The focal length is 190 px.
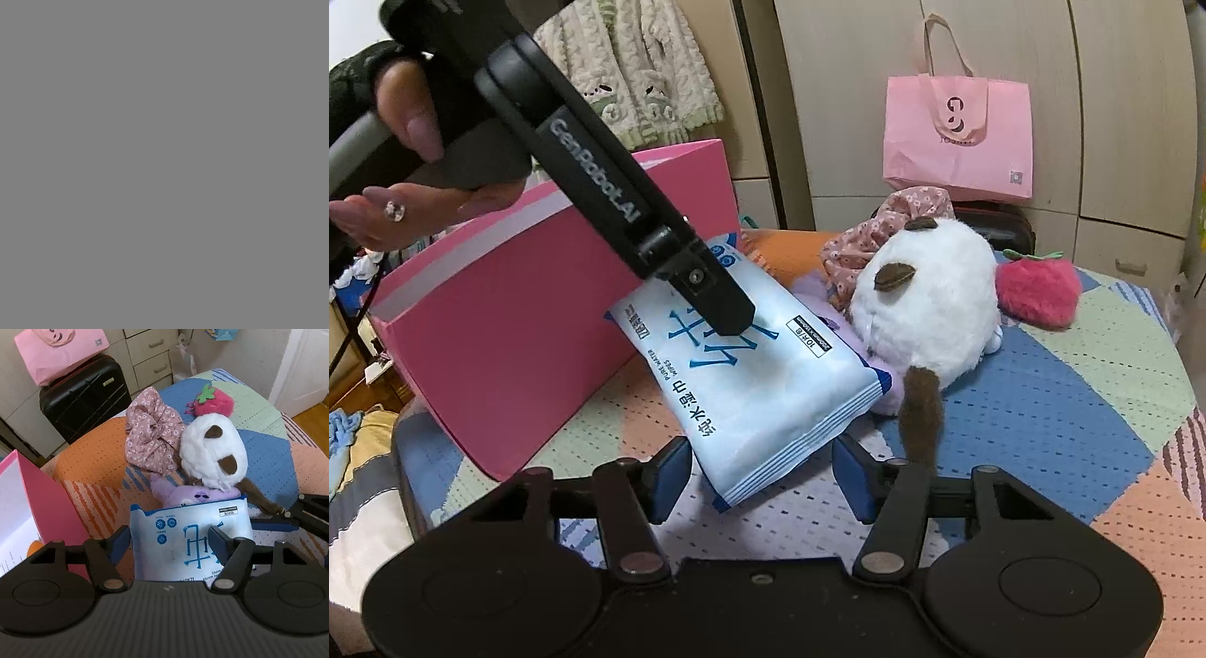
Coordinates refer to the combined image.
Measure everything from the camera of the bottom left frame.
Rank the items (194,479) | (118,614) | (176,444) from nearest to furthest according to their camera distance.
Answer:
(118,614)
(194,479)
(176,444)

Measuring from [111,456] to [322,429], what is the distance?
1513 millimetres

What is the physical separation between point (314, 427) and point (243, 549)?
1481 mm

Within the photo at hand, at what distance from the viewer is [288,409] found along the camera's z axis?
88.7 centimetres

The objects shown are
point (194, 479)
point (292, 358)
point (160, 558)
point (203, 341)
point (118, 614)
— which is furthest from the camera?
point (203, 341)

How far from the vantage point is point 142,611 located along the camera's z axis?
0.05m

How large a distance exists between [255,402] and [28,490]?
353 mm

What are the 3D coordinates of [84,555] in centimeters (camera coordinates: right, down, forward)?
(-4.4, 3.5, 9.4)

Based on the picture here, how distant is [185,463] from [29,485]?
159 millimetres

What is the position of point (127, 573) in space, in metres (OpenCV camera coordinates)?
(-0.042, 0.093, 0.203)

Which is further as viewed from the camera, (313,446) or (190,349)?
(190,349)

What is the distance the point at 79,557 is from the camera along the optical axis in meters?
0.09

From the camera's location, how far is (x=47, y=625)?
0.116 feet

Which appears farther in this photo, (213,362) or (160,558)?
(213,362)

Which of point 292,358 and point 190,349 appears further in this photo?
point 190,349

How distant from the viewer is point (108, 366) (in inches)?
22.74

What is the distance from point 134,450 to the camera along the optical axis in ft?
0.73

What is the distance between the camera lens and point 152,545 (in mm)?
152

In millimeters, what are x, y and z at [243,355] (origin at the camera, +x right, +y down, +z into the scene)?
(347, -605, 615)

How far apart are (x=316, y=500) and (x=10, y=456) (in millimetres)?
326

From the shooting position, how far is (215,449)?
6.81 inches

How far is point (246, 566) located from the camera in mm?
73

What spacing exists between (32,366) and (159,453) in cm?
64.6
